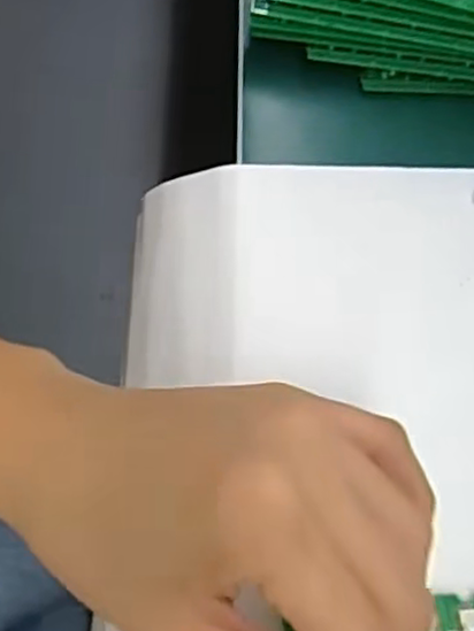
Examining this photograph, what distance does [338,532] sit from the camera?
200 mm

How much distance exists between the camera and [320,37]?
332 millimetres

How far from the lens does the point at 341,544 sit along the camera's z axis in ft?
0.65

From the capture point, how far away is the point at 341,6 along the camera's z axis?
32.1cm

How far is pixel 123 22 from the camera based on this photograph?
1.81m

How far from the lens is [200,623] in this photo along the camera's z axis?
217 millimetres

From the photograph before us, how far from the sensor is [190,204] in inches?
13.52

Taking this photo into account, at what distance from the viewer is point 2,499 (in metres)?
0.23

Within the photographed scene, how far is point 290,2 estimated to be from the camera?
0.32 meters
